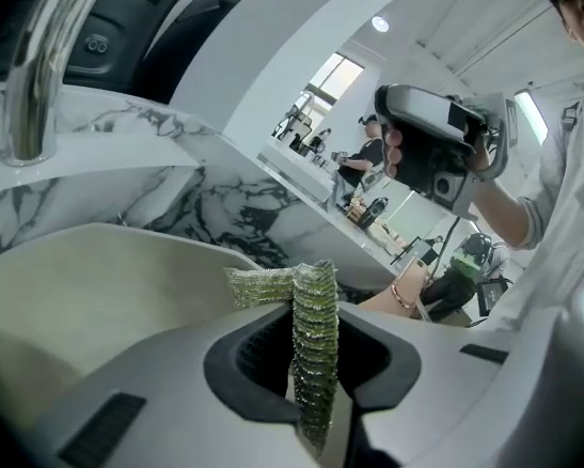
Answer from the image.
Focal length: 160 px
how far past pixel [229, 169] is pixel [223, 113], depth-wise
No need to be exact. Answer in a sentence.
That's about 89 millimetres.
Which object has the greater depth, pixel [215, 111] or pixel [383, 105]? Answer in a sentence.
I think pixel [215, 111].
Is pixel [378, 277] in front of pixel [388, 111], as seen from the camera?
Nope.
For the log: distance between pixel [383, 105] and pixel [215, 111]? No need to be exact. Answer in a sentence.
The distance is about 362 millimetres.
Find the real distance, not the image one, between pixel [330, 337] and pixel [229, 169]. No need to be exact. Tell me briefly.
roughly 211 millimetres
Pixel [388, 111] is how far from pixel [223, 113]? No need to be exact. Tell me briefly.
Looks like 341 millimetres.
